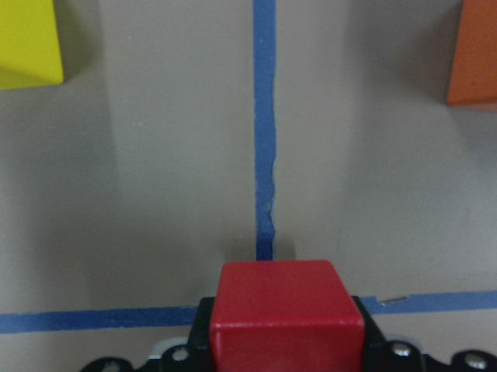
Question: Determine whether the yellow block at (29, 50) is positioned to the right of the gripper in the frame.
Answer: no

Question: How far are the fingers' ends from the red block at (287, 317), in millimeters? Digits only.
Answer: 43

